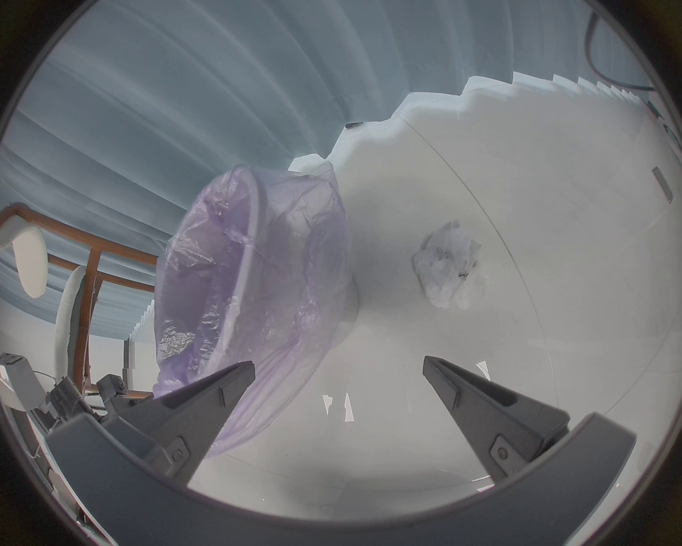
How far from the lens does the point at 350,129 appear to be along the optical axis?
473 millimetres

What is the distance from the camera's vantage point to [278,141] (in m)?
0.421

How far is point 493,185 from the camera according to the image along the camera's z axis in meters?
0.253

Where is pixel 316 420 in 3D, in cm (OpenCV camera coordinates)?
(-4.2, 26.2, 27.3)

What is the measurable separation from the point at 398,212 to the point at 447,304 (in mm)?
190

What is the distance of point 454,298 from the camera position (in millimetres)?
226

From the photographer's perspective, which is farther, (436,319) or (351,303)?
(351,303)

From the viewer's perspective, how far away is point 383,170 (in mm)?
373

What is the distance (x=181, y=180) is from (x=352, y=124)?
1.702 ft

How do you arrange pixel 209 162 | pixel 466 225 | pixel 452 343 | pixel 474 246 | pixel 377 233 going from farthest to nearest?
pixel 209 162, pixel 377 233, pixel 466 225, pixel 452 343, pixel 474 246

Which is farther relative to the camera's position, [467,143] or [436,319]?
[467,143]

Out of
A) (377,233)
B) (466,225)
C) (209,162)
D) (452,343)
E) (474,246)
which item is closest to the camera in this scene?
(474,246)

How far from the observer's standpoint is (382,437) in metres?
0.216

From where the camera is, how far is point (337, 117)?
0.380 m

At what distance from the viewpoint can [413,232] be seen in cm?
30.6

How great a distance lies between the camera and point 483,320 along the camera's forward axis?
0.208 meters

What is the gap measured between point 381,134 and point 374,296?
426mm

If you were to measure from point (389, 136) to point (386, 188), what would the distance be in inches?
7.08

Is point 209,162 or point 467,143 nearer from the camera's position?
point 467,143

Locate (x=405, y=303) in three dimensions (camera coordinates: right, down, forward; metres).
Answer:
(0.104, 0.046, 0.280)

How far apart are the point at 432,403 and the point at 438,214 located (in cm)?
30.0

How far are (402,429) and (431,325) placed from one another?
0.529 ft

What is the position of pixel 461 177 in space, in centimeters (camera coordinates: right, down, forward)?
(23.4, -18.6, 28.7)
